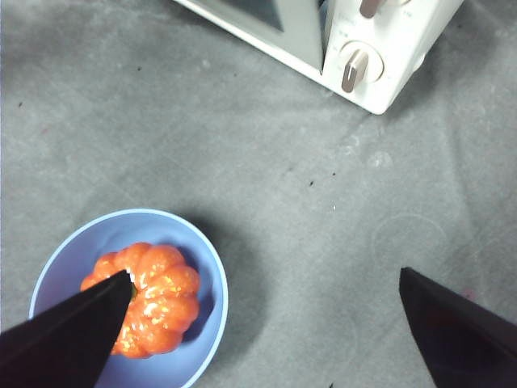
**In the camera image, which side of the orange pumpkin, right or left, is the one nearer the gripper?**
Right.

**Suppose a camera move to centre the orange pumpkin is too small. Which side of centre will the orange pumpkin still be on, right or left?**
Left.

